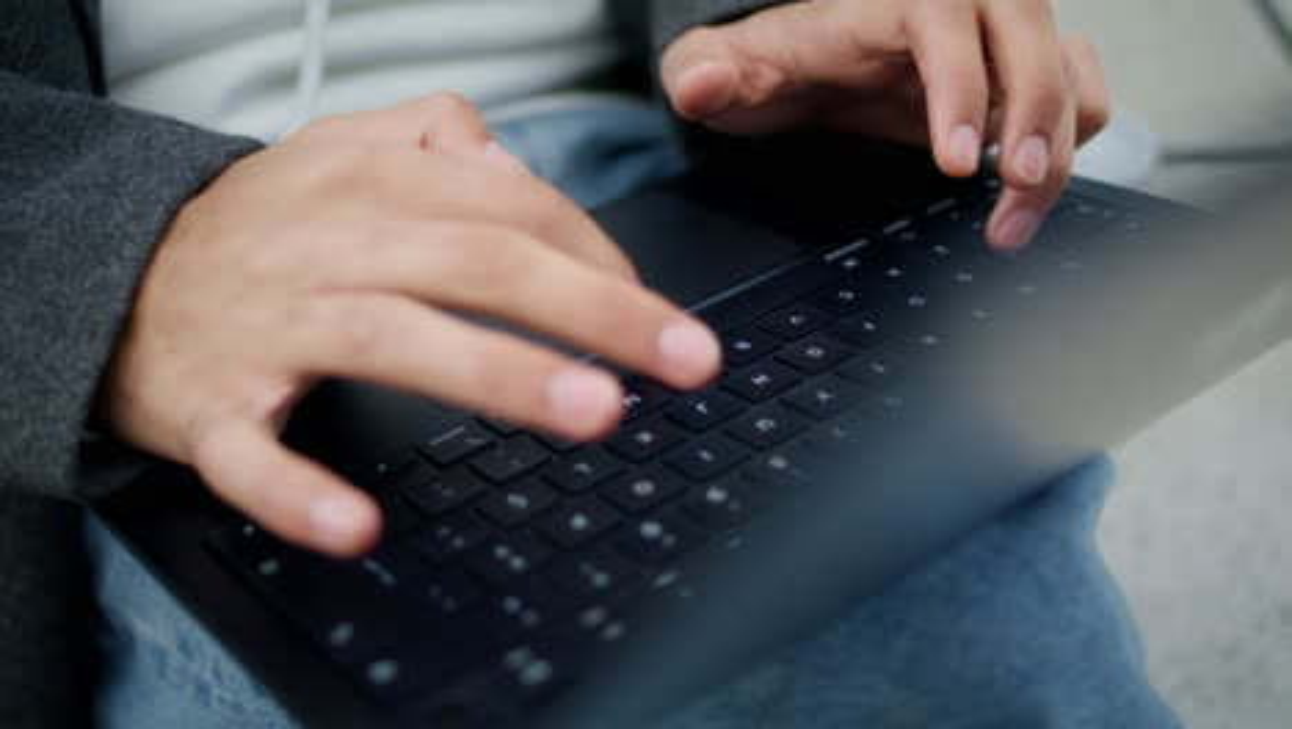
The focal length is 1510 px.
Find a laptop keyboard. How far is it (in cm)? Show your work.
Location: (641, 490)
Edges: (318, 647), (1105, 208)
Size in pixels = sqrt((1105 - 318)^2 + (647 - 208)^2) = 901 px
Real size ≈ 25.0 cm
Distance from the camera = focal length * real size / size in pixels = 1510 * 25.0 / 901 = 41.9 cm
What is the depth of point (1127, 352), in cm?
41.2
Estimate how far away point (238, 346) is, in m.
0.42
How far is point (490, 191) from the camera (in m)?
0.43
